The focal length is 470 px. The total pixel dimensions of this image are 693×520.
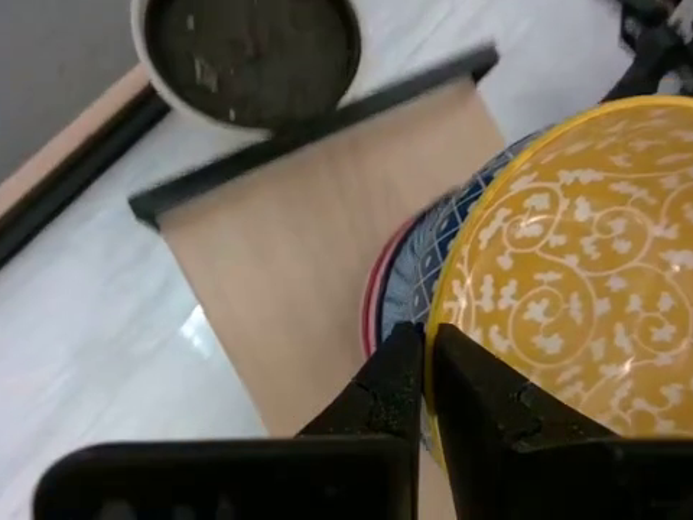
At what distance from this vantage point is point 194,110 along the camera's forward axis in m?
0.264

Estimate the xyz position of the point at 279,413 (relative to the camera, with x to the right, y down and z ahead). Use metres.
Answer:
(-0.035, 0.080, 0.247)

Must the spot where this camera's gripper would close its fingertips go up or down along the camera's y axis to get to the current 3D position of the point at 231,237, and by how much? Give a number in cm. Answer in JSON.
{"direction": "up", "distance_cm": 3.2}

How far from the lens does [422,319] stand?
4.19 inches

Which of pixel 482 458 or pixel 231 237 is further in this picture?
pixel 231 237

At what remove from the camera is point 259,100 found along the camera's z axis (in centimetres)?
28.2

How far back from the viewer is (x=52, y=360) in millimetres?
368

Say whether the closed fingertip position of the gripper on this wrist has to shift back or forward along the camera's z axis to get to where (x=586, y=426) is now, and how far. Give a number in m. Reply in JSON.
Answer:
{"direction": "back", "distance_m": 0.050}

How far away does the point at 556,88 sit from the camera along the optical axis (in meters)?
0.459

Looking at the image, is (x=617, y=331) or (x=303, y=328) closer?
(x=617, y=331)

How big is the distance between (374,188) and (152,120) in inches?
8.84

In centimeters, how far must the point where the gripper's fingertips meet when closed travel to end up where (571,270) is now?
6.8

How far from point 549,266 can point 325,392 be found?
143 mm

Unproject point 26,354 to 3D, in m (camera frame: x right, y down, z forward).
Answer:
(-0.238, 0.071, 0.366)

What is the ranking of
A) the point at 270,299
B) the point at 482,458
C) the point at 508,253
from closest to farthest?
1. the point at 482,458
2. the point at 508,253
3. the point at 270,299

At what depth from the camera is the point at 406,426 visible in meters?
0.061

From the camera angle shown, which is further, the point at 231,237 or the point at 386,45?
the point at 386,45

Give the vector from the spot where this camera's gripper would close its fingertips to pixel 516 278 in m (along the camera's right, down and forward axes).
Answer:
(0.035, -0.014, 0.036)

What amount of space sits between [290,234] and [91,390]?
0.232 metres

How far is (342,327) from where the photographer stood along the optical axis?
25.1 cm

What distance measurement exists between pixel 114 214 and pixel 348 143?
22.5 cm

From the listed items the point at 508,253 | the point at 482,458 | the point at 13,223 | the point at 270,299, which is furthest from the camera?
the point at 13,223

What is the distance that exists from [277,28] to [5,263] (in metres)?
0.270

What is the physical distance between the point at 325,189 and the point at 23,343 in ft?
0.897

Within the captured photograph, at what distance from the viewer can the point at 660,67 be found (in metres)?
0.359

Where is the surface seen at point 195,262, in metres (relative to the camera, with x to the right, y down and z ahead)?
(-0.076, 0.001, 0.244)

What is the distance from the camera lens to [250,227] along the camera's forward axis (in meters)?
0.250
